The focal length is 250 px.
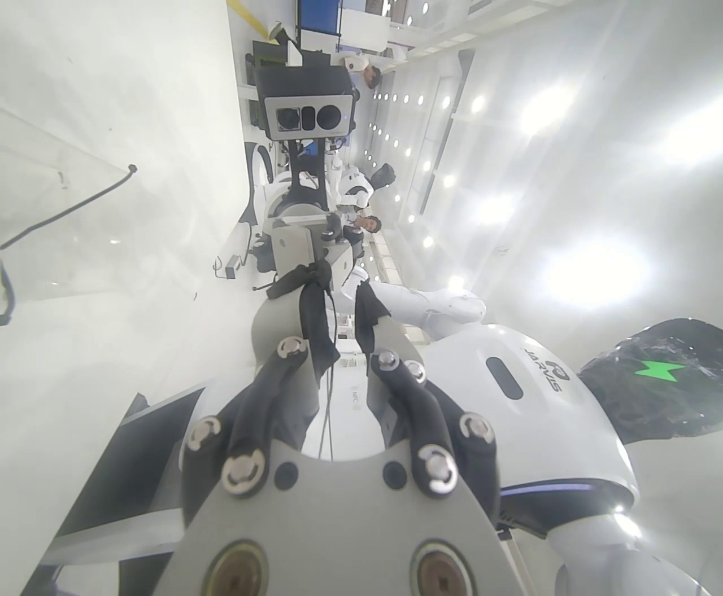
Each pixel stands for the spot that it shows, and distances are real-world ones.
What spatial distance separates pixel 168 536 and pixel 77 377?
0.901ft

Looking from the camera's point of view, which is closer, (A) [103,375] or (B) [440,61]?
(A) [103,375]

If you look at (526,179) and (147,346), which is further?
(526,179)

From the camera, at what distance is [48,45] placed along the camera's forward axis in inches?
6.91

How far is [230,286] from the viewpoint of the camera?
2.38 m

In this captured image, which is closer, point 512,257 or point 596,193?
point 596,193

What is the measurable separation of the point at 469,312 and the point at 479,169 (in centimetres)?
510.1

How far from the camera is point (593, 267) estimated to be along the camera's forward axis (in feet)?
10.42

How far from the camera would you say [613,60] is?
3.00 metres

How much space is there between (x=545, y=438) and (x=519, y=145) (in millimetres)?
5069

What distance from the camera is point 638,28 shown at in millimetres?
2793

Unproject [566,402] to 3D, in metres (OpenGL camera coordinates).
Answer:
(0.296, -0.143, -0.340)

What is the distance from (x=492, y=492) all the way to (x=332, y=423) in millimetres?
324

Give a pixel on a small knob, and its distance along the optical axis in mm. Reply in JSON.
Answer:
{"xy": [131, 167], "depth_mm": 258}

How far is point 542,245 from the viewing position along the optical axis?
3789mm

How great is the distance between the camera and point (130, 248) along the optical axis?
0.26m

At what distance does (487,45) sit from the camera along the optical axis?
4.33 m

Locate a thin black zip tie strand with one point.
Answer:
(335, 322)

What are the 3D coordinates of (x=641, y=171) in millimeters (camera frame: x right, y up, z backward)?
(3238, 1368, -2767)
